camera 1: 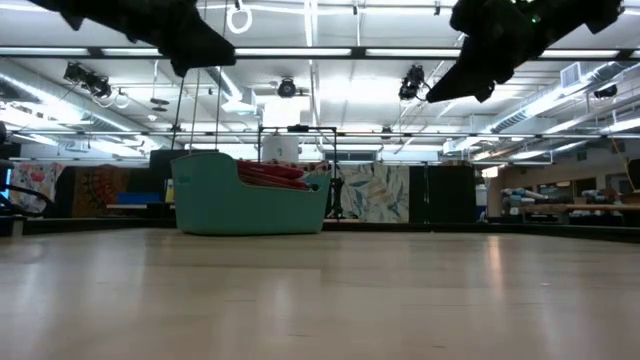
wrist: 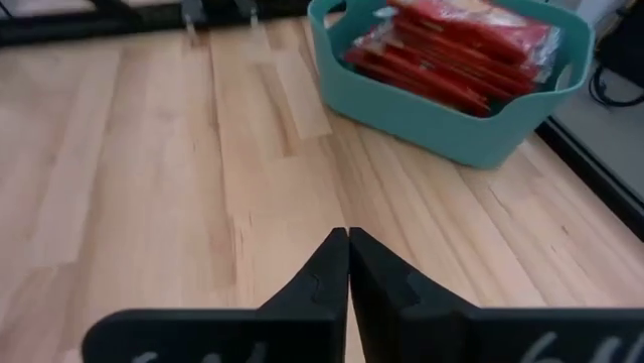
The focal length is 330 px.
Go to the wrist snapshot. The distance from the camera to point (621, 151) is 1505 mm.
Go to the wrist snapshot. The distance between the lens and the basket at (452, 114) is 317 mm.
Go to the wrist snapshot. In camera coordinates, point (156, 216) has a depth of 323 mm.
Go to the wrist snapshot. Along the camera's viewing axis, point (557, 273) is 293 mm out.
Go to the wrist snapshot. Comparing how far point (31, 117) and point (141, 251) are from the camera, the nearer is point (141, 251).
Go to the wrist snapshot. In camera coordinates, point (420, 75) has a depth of 369 mm.
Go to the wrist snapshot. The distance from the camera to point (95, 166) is 361 mm.
